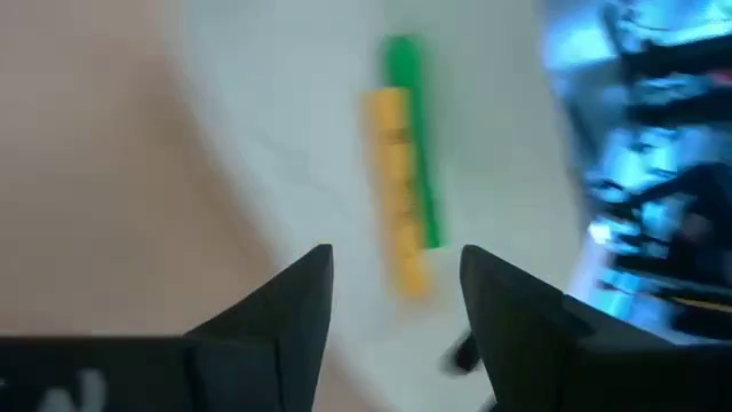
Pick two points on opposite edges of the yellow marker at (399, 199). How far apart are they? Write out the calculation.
True size ≈ 12.5 cm
Edges: (385, 88), (412, 297)
Size in the image = √((412 - 385)² + (297 - 88)²) = 211 px
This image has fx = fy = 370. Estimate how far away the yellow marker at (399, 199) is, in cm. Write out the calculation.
Distance = focal length × true size / size in the image = 370 × 12.5 / 211 = 21.9 cm
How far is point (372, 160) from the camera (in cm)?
20.8
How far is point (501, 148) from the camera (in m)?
0.240
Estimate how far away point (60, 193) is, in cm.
13.5
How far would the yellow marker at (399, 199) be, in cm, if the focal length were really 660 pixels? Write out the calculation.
Distance = focal length × true size / size in the image = 660 × 12.5 / 211 = 39.1 cm
